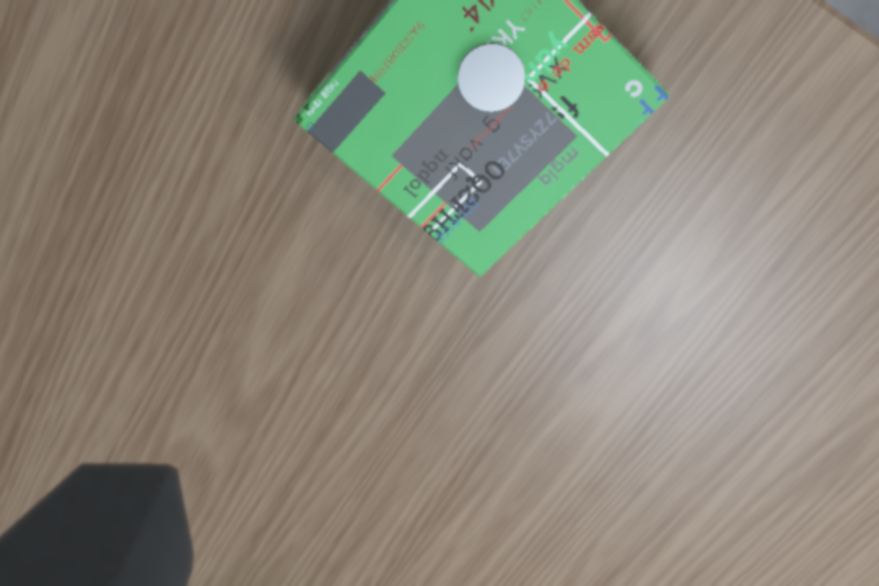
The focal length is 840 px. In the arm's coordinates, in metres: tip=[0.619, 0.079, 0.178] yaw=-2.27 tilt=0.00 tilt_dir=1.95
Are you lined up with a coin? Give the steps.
Coin: pixel (490, 77)
Spot straight below the gripper: (500, 78)
Error right in the image ~ -0.003 m
Error up in the image ~ 0.000 m
Image right, in the arm's axes = (cos(yaw), sin(yaw)) = (cos(-2.27), sin(-2.27)) = (-0.644, -0.765)
Image up, in the arm's axes = (-sin(yaw), cos(yaw)) = (0.765, -0.644)
Move = error right * image right + error up * image up = -0.003 * (-0.644, -0.765) + 0.000 * (0.765, -0.644) = (0.002, 0.002) m
Target = tip + move = (0.619, 0.079) + (0.002, 0.002) = (0.621, 0.081) m
Length of the move = sqrt(0.002**2 + 0.002**2) = 0.003 m
Lined up (within 0.02 m)? 0.003 < 0.02, so yes
